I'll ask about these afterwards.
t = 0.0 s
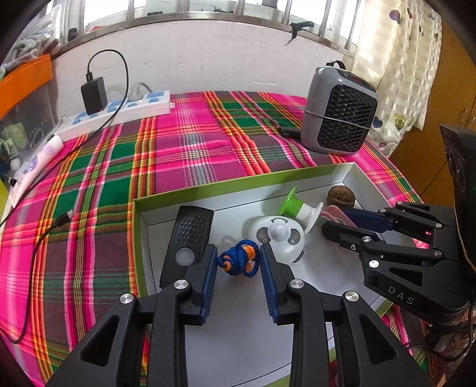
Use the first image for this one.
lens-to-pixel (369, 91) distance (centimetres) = 17
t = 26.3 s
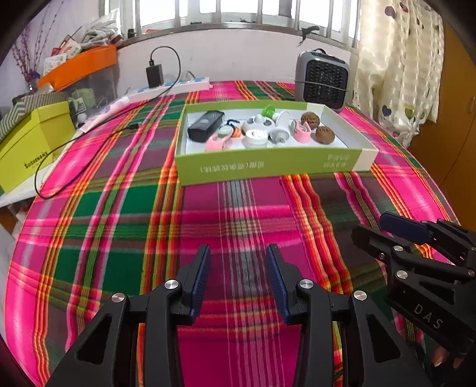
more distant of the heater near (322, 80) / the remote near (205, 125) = heater
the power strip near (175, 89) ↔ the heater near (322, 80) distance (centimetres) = 36
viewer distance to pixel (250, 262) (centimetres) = 13
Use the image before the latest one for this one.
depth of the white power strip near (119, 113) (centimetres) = 24
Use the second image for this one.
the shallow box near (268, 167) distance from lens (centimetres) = 17
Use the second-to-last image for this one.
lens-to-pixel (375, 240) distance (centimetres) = 11
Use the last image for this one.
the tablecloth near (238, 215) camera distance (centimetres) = 16
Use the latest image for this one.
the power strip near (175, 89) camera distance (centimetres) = 40
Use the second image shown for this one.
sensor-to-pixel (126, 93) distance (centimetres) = 40
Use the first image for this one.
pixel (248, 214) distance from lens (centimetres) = 17
